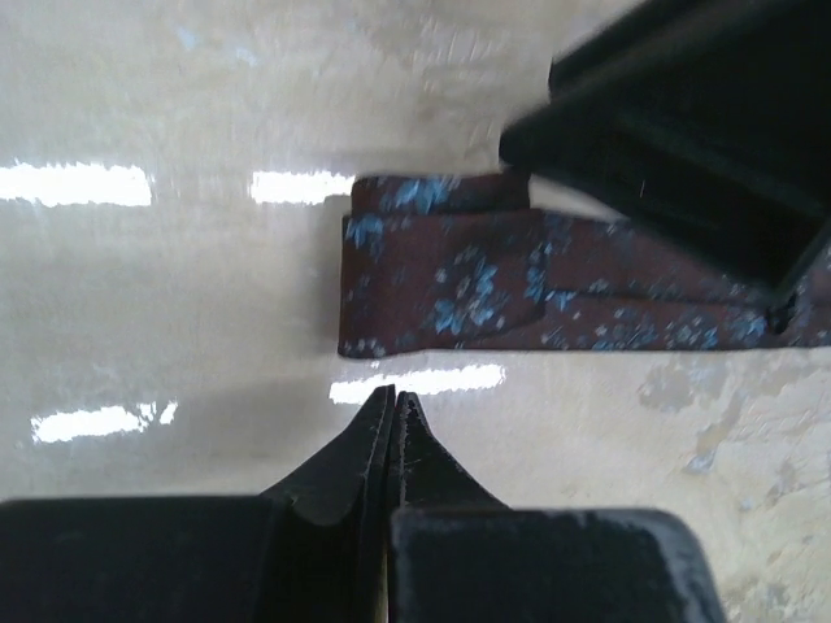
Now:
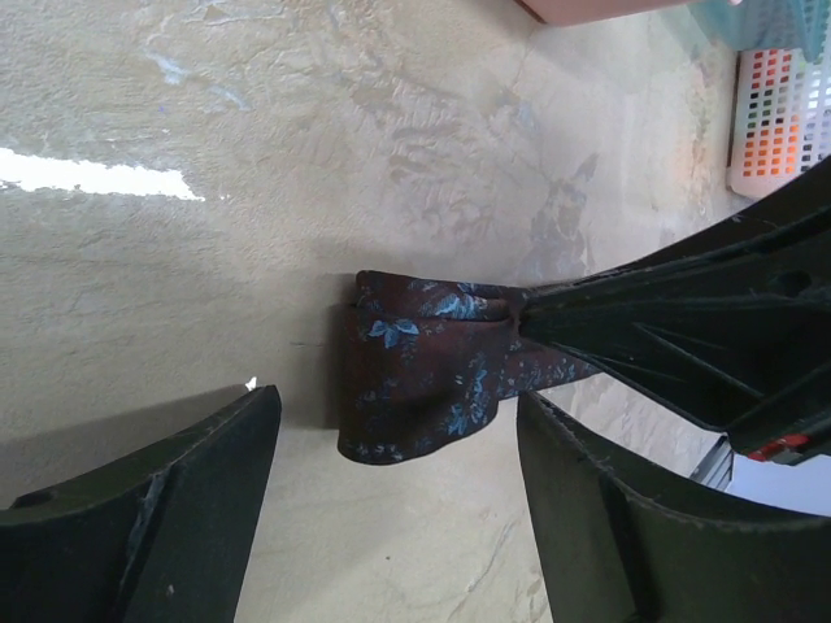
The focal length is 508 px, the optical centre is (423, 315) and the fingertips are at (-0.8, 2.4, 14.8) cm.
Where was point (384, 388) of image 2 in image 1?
[359, 287]
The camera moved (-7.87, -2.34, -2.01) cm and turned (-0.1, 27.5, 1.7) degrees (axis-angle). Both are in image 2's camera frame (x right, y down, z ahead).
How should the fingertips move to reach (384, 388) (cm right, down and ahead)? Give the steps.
Same point in image 1: (359, 287)
Lens distortion: small
Corrected for the turn = (359, 287) rotated by (0.1, -27.5, -1.7) degrees = (70, 287)
Disparity in x = 70 - 384 = -314 px
Pixels from centre = 70 - 423 = -353 px
Depth = (focal length * move right - pixels from centre * move ahead) / disparity = (508 * (-7.87) - (-353) * (-2.01)) / (-314) = (-3997.96 - 709.53) / (-314) = -4707.49 / (-314) = 15.0 cm
Right of the camera = (x - centre x) * depth / focal length = (384 - 423) * 15.0 / 508 = -1.2 cm
Down from the camera = (y - centre y) * depth / focal length = (388 - 315) * 15.0 / 508 = 2.2 cm
From the fingertips = (right, down, depth) - fingertips = (-1.2, 2.2, 15.0) - (-0.8, 2.4, 14.8) = (-0.4, -0.2, 0.2) cm
Between the fingers? yes
